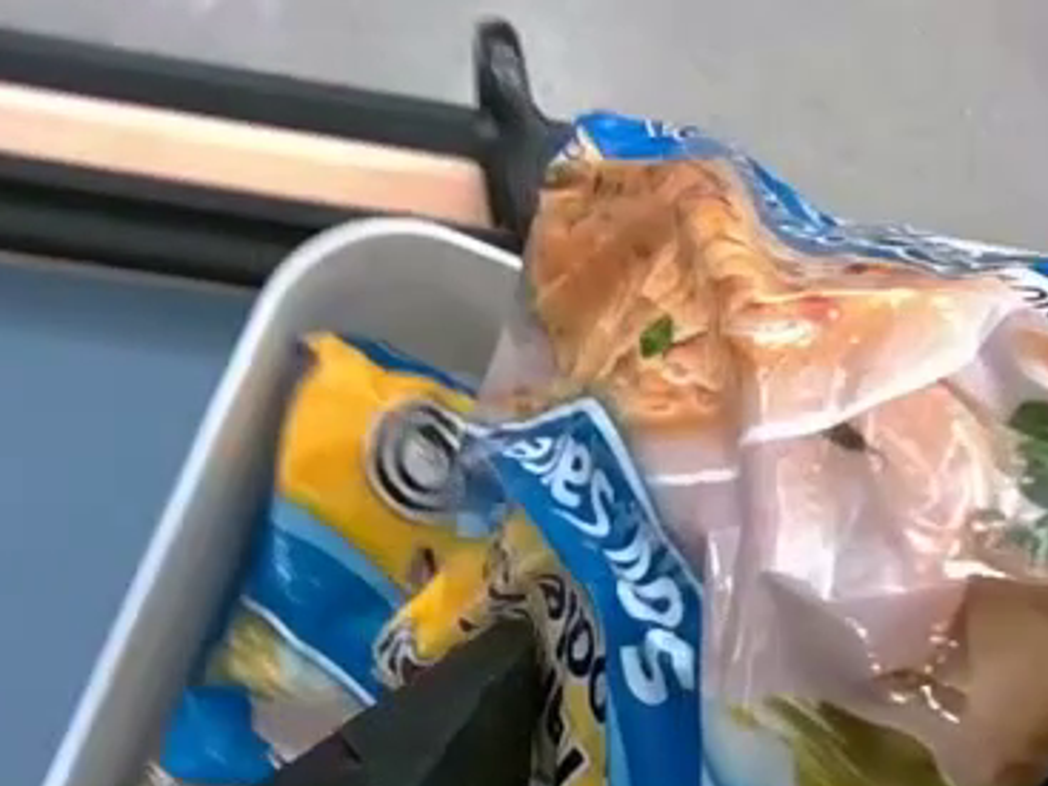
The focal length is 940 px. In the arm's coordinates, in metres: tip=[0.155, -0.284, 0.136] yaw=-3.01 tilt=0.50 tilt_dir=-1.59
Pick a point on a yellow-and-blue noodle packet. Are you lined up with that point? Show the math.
Yellow-and-blue noodle packet: pixel (949, 544)
Spot straight below the gripper: (744, 667)
Offset right in the image ≈ 0.009 m
Offset up in the image ≈ 0.011 m
Image right, in the arm's axes = (cos(yaw), sin(yaw)) = (cos(-3.01), sin(-3.01)) = (-0.991, -0.131)
Image up, in the arm's axes = (-sin(yaw), cos(yaw)) = (0.131, -0.991)
Move = offset right × image right + offset up × image up = 0.009 × (-0.991, -0.131) + 0.011 × (0.131, -0.991) = (-0.007, -0.012) m
New position = tip + move = (0.155, -0.284) + (-0.007, -0.012) = (0.148, -0.296) m
Length of the move = √((-0.007)² + (-0.012)²) = 0.014 m
Lined up (within 0.02 m)? 0.014 < 0.02, so yes
